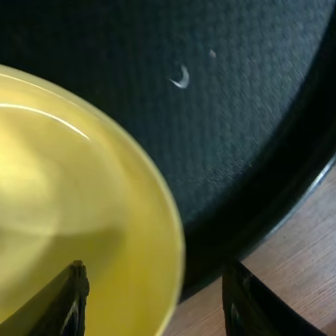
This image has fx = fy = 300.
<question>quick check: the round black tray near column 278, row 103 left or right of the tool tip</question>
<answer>Right.</answer>
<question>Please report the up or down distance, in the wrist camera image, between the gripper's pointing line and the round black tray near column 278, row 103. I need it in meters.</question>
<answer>0.039 m up.</answer>
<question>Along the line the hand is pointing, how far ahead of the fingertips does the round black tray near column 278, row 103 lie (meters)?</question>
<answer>0.065 m.</answer>
